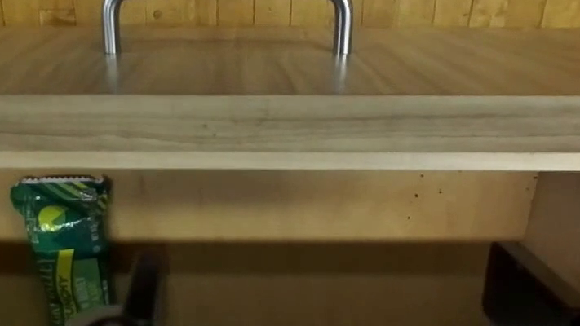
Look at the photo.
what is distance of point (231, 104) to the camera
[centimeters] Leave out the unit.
20.1

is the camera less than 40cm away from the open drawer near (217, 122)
Yes

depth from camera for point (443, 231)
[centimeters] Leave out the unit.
33.5

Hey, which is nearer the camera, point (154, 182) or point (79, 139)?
point (79, 139)

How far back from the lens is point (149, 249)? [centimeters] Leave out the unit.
31.9

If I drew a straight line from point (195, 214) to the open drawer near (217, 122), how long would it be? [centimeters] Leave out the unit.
12.4

